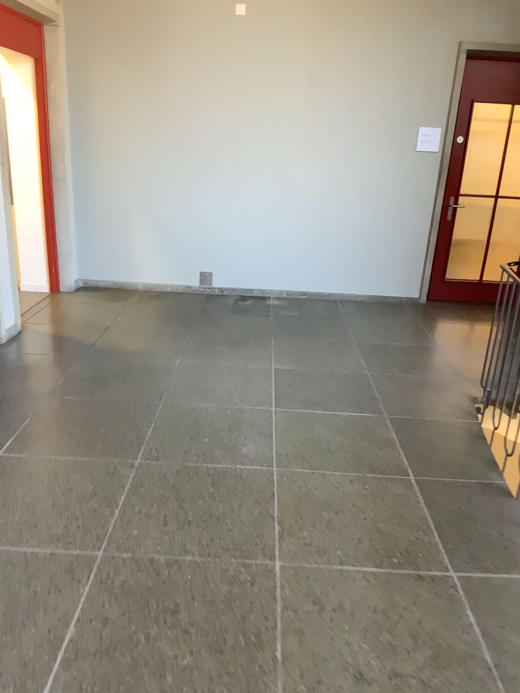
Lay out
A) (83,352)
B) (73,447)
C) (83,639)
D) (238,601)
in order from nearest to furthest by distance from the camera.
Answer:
(83,639), (238,601), (73,447), (83,352)

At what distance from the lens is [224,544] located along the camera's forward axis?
2.32m

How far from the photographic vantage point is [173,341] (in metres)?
4.52

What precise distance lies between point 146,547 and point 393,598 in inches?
37.6

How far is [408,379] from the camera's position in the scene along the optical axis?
4.07 m

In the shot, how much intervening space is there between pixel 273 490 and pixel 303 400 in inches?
40.2

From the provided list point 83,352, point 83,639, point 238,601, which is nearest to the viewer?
point 83,639

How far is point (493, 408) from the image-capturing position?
11.1ft

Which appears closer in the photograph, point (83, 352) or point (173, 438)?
point (173, 438)

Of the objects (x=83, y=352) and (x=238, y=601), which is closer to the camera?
(x=238, y=601)

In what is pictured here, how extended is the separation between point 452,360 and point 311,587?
2.78m

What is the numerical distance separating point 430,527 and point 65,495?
5.27 ft

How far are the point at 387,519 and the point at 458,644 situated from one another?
0.66 m

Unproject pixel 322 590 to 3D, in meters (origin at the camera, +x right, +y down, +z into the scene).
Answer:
(0.23, 0.92, 2.12)

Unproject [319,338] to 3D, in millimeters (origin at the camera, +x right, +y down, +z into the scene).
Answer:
(501, -4, 4762)

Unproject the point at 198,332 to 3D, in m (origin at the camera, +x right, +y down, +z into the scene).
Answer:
(-0.50, -0.05, 4.73)

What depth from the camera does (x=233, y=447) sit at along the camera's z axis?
3049mm

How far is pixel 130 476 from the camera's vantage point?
2730 mm

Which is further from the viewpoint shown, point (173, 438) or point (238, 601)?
point (173, 438)

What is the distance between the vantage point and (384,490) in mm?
2752

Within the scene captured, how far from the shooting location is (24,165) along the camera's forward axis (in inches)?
183

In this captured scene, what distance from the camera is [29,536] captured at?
7.48ft

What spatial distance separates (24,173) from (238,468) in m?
3.22
